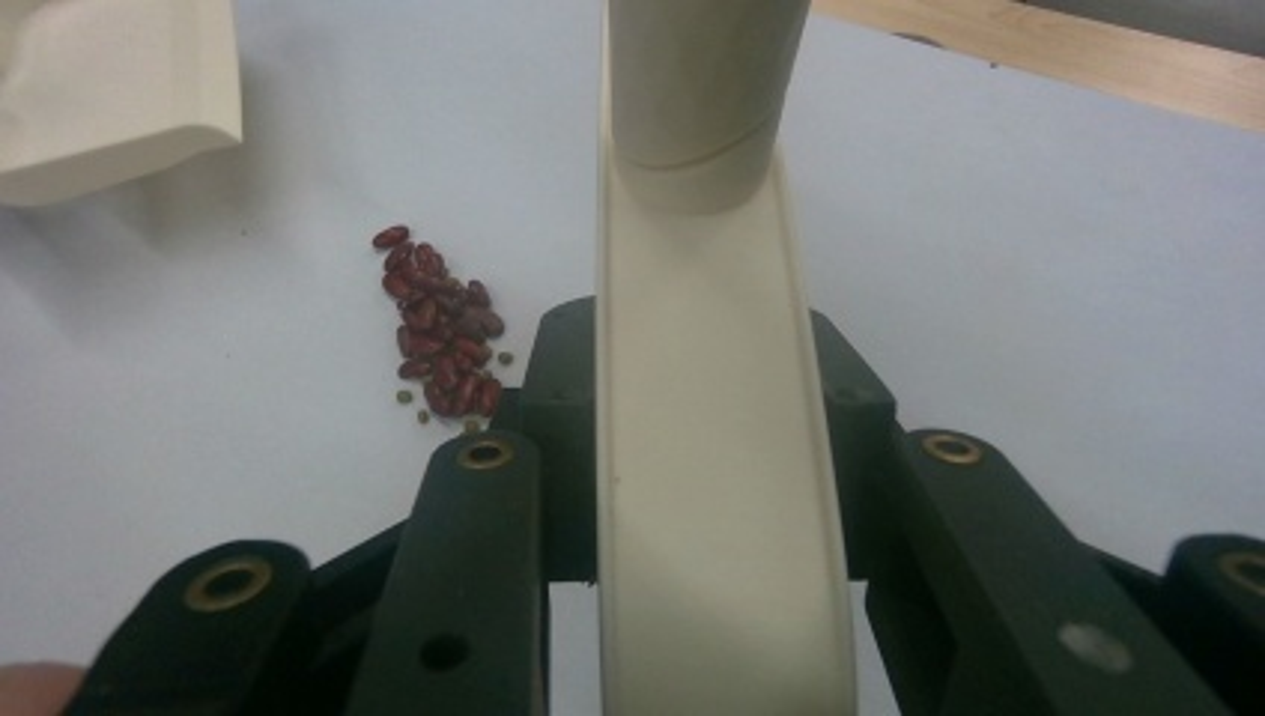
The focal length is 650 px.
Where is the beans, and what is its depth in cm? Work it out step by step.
Position in the image: (440, 338)
Edge pixels: (399, 329), (492, 311)
Apparent span = √((492 - 399)² + (329 - 311)²) = 95 px
Real span ≈ 3.7 cm
Depth = focal length × real span / apparent span = 650 × 3.7 / 95 = 25.3 cm
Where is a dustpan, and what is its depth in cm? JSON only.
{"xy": [114, 82], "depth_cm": 28.6}
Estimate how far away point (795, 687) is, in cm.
6.4
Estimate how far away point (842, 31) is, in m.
0.346
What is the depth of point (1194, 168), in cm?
26.7
